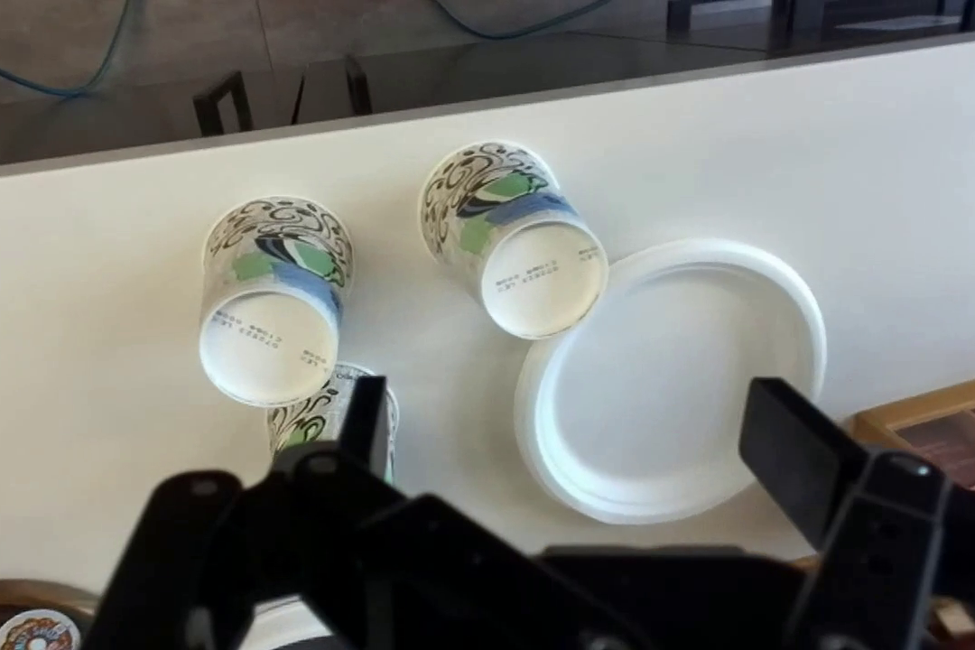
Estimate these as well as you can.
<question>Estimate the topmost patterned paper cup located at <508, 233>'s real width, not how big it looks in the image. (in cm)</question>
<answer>approx. 6.2 centimeters</answer>
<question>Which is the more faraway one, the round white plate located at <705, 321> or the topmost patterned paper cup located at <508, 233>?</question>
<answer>the round white plate</answer>
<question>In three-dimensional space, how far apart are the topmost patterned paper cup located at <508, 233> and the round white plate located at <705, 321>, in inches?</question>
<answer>approx. 9.0 inches</answer>
